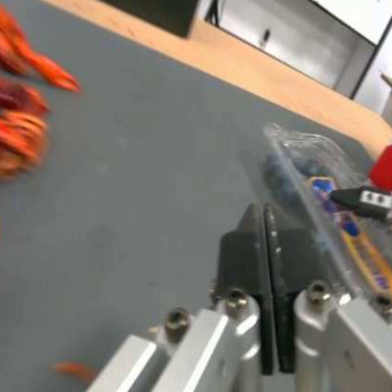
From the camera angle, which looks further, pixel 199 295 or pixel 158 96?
pixel 158 96

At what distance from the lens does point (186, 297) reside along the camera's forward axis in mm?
194

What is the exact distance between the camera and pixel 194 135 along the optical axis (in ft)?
1.064

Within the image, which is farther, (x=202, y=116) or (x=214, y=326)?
(x=202, y=116)

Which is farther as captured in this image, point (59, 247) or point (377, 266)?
point (377, 266)

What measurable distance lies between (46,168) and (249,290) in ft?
0.586

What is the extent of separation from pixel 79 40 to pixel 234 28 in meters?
2.564

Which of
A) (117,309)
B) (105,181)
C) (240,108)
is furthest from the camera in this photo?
(240,108)

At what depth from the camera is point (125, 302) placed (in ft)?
0.588

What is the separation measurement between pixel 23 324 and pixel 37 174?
8.6cm

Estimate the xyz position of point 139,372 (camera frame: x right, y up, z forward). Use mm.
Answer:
(-13, -30, 71)

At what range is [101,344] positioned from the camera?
0.160 meters

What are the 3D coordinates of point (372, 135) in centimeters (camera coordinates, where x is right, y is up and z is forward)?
(37.8, 9.8, 61.3)

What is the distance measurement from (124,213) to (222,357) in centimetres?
15.8

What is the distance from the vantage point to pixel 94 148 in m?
0.253

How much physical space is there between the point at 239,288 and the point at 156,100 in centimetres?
27.6

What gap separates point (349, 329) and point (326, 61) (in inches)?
131.32

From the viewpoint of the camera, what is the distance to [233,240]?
110 mm

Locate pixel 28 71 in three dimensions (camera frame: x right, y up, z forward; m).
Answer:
(-0.139, 0.079, 0.277)

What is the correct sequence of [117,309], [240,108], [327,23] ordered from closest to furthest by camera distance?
[117,309], [240,108], [327,23]

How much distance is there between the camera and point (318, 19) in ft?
8.925

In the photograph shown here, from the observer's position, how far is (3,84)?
0.713 ft

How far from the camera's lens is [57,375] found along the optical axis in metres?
0.146
